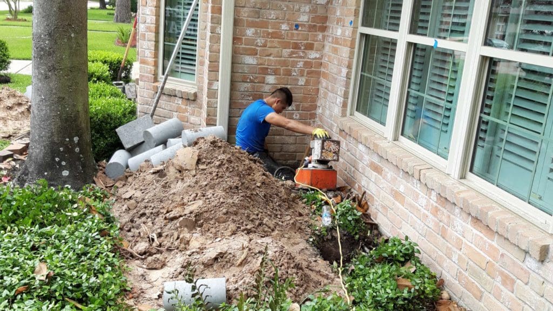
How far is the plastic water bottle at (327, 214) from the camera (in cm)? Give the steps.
Edges: (326, 205), (326, 226)
Physical span ≈ 21.1 cm
Span in pixels = 226 − 205 = 21 px
Focal length ≈ 520 px
Depth = focal length × physical span ÷ span in pixels = 520 × 21.1 ÷ 21 = 522.5 cm
